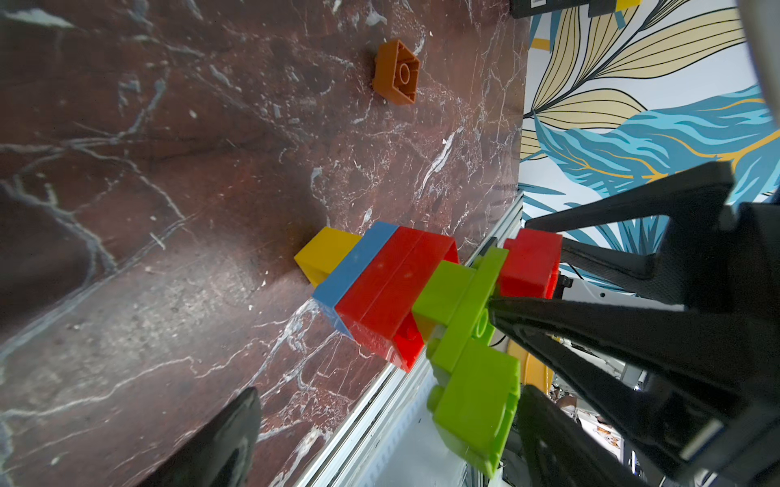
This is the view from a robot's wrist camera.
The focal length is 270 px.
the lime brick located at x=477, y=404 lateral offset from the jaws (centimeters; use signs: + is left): -3.0
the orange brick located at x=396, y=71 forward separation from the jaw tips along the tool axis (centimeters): 17.9
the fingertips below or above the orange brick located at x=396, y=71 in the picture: below
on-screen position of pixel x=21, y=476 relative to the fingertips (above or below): below
